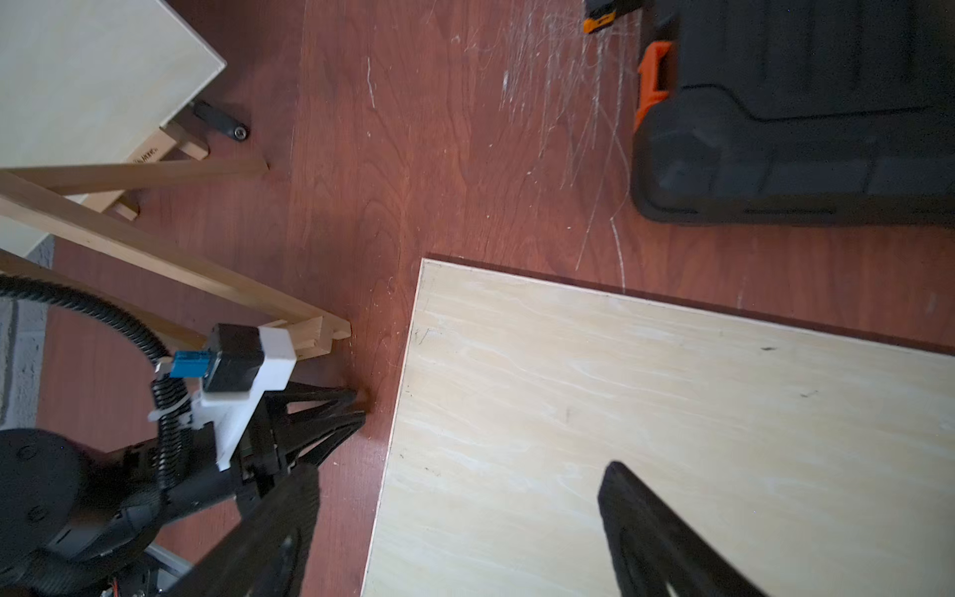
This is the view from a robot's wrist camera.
Query: Need the left-right offset of the black tool case at <801, 127> wrt the fingertips. Answer in millimeters.
Result: right 159
Query: How far off is the black tool case at <801, 127> from whoever took this picture, in millimeters? Number only.
Result: 158
Query: From the wrist camera's point of view, how high or low is the black tool case at <801, 127> relative to the gripper's aim, in millimeters?
Result: up 83
